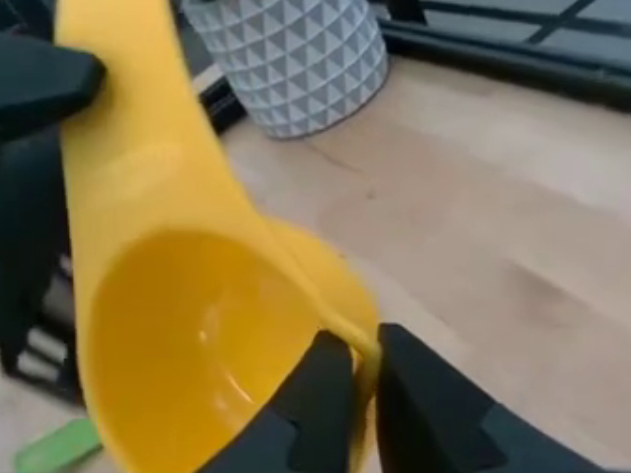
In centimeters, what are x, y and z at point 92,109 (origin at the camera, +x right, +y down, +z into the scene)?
(-4.7, -2.6, 12.6)

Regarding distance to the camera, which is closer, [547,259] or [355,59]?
[547,259]

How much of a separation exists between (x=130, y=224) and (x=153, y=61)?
32 millimetres

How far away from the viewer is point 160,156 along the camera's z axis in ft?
0.372

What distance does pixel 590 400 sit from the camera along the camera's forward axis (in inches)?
9.22

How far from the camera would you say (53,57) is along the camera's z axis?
121 millimetres

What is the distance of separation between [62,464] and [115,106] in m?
0.286

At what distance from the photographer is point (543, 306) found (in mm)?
274

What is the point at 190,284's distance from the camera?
0.405 feet

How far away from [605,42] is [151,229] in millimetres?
2043

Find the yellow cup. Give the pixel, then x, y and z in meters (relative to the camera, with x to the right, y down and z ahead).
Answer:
(181,331), at (-0.029, 0.020, 0.128)

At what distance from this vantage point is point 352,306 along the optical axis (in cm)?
11.0

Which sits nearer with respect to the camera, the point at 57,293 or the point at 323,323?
the point at 323,323

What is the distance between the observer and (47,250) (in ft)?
0.529

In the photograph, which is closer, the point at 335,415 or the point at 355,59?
the point at 335,415

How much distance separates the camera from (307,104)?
0.470 metres

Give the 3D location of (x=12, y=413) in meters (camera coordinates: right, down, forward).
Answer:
(-0.209, 0.122, 0.406)

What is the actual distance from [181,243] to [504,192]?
0.260 m
